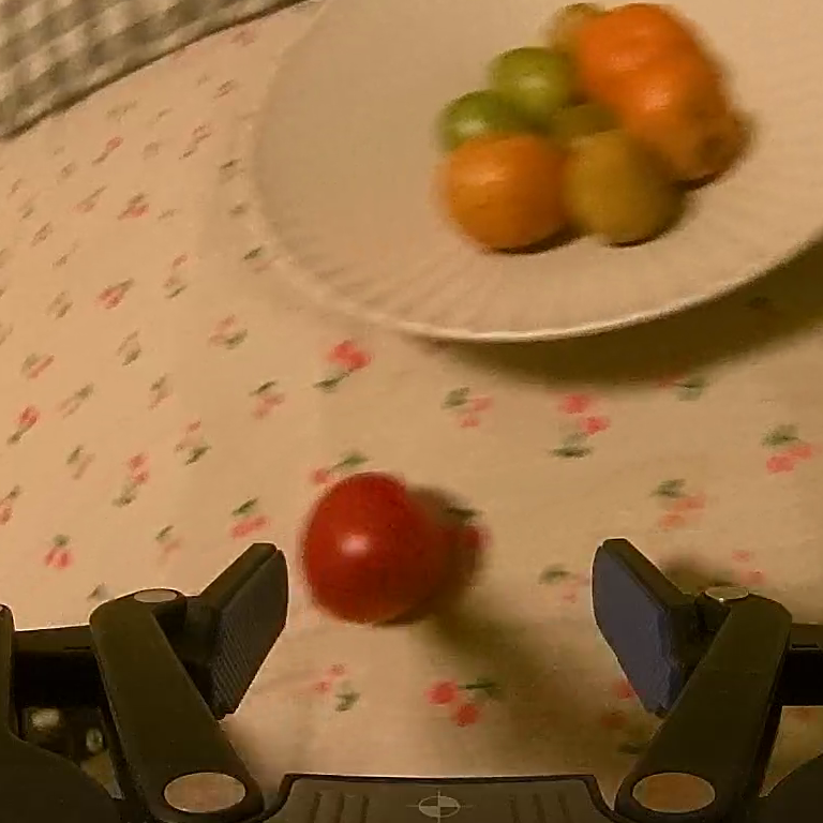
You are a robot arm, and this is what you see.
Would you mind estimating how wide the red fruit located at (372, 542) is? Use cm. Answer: 3.5
